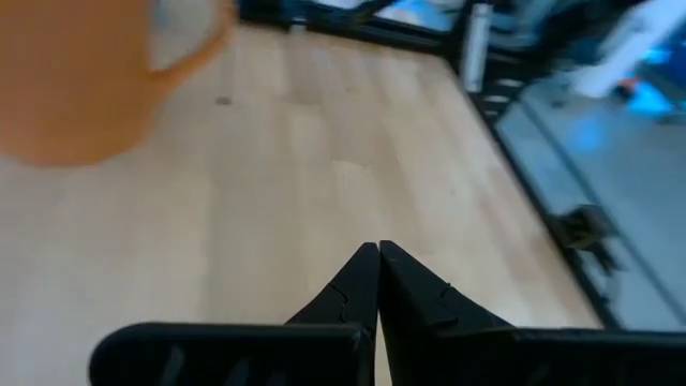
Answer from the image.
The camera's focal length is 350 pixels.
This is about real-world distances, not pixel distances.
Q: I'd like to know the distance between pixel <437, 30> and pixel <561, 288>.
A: Estimated: 54.8 centimetres.
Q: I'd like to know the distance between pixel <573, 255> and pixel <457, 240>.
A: Estimated: 16.4 centimetres.
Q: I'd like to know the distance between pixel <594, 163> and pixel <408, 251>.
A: Estimated: 296.8 centimetres.
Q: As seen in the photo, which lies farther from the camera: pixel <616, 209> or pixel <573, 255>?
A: Pixel <616, 209> is the farther one.
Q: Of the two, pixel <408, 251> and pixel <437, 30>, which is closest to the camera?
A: It's pixel <408, 251>.
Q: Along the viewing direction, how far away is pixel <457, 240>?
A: About 41.1 centimetres from the camera.
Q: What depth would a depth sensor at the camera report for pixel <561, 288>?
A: Pixel <561, 288> sits about 41.2 centimetres away.
